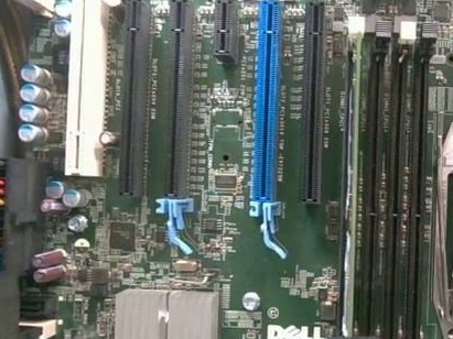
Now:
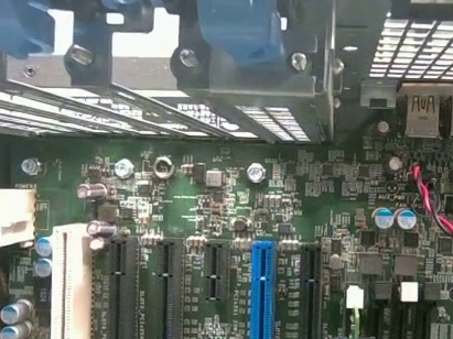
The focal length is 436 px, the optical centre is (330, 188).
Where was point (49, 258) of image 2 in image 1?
[68, 19]
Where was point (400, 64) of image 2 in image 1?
out of view
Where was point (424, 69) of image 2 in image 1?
out of view
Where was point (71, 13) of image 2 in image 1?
out of view
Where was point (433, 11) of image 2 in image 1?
out of view
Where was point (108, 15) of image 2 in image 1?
out of view
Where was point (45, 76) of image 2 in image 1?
out of view
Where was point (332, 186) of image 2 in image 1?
out of view
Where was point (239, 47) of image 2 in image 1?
out of view
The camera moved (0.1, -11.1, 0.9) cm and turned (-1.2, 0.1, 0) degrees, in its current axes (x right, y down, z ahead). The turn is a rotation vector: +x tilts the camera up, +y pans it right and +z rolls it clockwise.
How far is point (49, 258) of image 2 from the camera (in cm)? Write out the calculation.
Match in image 1: (68, 19)
Lens distortion: too large to triangulate
Depth ~ 18.4 cm
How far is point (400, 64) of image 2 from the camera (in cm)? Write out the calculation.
Match in image 1: out of view, so can't triangulate
Depth ~ 13.5 cm
